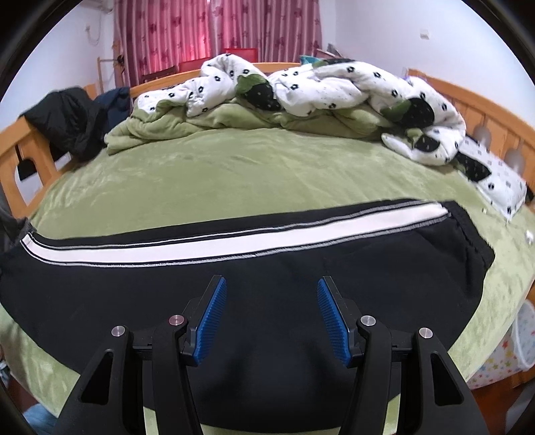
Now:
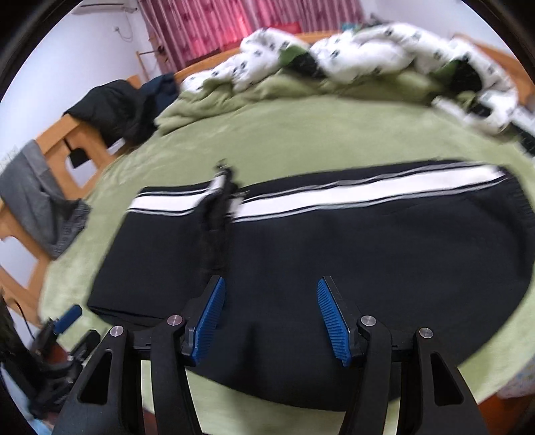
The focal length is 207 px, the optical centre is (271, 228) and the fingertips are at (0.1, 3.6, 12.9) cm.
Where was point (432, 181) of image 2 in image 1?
[387, 220]
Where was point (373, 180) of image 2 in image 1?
[332, 220]
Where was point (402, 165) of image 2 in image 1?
[358, 205]
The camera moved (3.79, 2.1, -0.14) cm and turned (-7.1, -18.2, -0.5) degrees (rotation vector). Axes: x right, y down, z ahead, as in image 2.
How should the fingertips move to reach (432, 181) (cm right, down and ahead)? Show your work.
Same point in image 1: (387, 220)
Lens distortion: too large to triangulate
Depth: about 21.2 cm
Right of the camera: about 22.0 cm
Down from the camera: about -6.3 cm
Offset = (right, down, depth) - fingertips = (22.0, -6.3, 21.2) - (0.1, 3.6, 12.9) = (21.9, -9.9, 8.3) cm
Between the fingers? no
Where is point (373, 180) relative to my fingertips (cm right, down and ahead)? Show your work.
Same point in image 1: (332, 220)
Lens distortion: too large to triangulate
Depth: about 25.1 cm
Right of the camera: about 13.9 cm
Down from the camera: about -6.5 cm
Offset = (right, down, depth) - fingertips = (13.9, -6.5, 25.1) - (0.1, 3.6, 12.9) = (13.8, -10.1, 12.2) cm
Between the fingers? no
